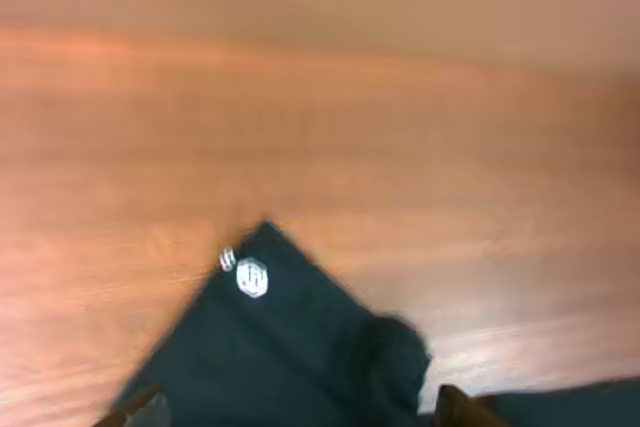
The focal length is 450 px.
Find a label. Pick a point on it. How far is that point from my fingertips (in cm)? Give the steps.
Where the fingertips would meet: pixel (301, 407), depth ≈ 9.5 cm
Label: pixel (252, 280), depth ≈ 26.9 cm
Forward = object depth - fingertip depth = 26.9 - 9.5 = 17.4 cm
Right of the fingertips ≈ -3.1 cm
Down from the fingertips ≈ -1.5 cm
Distance = √(forward² + right² + down²) = √(17.4² + (-3.1)² + (-1.5)²) = 17.7 cm
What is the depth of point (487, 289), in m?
0.33
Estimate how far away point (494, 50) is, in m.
0.40
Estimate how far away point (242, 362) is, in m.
0.25
